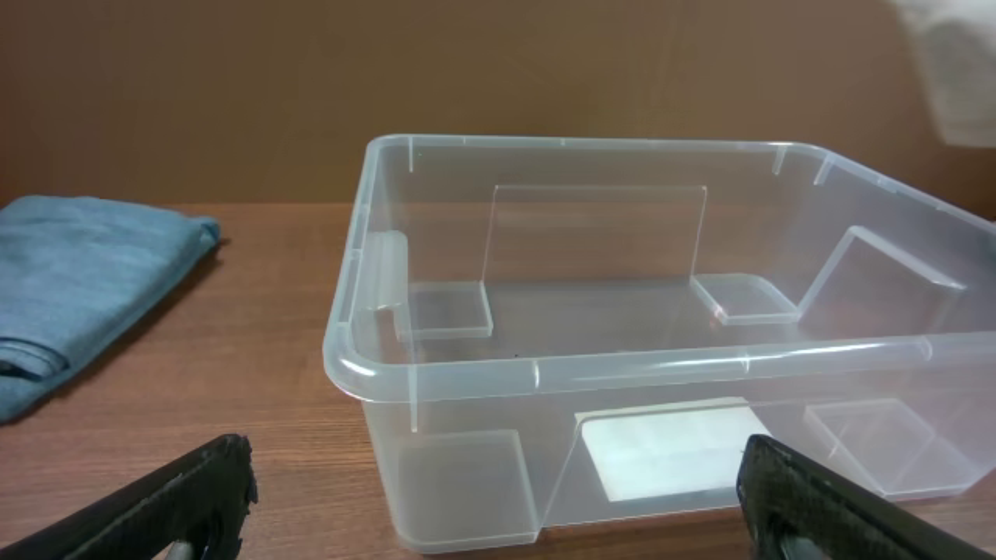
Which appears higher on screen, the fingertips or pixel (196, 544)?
The fingertips
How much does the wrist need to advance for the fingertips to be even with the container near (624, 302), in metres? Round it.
0.33 metres
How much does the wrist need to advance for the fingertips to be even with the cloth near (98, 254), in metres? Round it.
0.28 metres
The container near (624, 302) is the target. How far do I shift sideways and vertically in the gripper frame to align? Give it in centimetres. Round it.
Right 11 centimetres and down 14 centimetres
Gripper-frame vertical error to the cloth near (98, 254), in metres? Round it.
Down 0.08 metres
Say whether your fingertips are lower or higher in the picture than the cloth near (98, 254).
Lower
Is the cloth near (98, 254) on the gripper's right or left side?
Left
